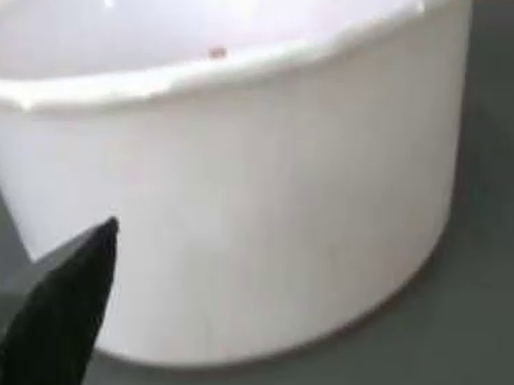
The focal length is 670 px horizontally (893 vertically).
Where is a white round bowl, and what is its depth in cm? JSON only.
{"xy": [237, 85], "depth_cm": 18.2}
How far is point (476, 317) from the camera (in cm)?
24.1
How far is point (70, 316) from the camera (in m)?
0.11
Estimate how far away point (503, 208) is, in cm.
29.3
